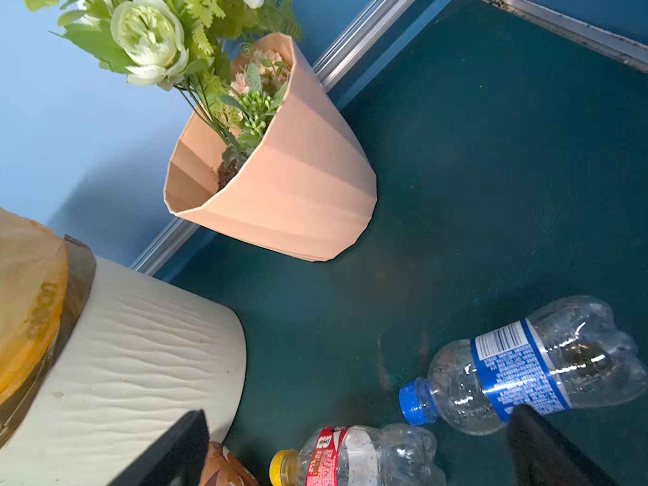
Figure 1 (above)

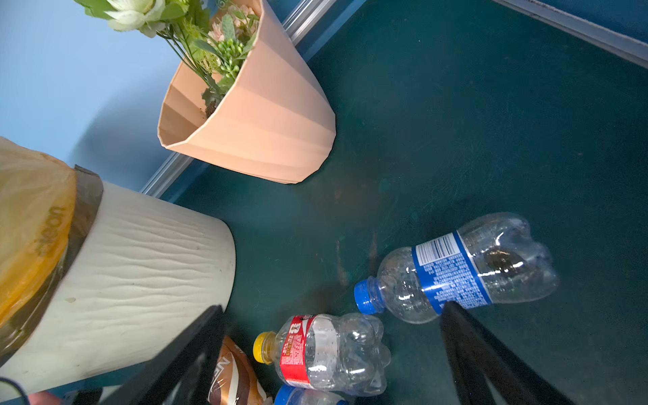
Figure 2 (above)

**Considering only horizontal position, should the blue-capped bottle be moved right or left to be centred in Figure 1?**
left

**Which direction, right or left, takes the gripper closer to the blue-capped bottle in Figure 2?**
right

